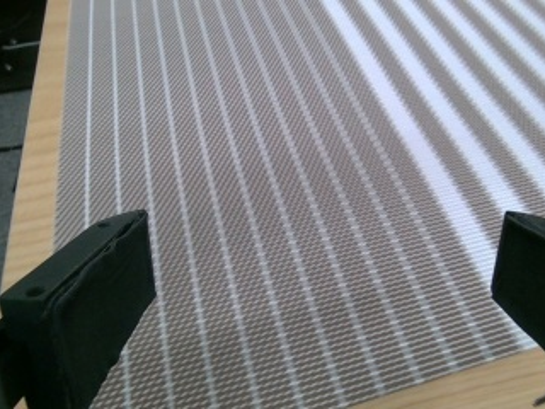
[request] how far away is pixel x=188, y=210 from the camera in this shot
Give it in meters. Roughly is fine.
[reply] Somewhere near 0.15 meters.
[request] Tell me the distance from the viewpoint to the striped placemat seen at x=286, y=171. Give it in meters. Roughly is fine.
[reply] The depth is 0.16 meters.
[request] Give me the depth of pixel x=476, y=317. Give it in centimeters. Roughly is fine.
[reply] Estimated at 12 centimeters.
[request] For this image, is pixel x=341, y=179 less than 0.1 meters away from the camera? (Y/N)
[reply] N
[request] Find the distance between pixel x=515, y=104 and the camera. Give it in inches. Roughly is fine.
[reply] Pixel x=515, y=104 sits about 7 inches away.
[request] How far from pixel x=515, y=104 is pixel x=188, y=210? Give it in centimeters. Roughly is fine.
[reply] roughly 17 centimeters
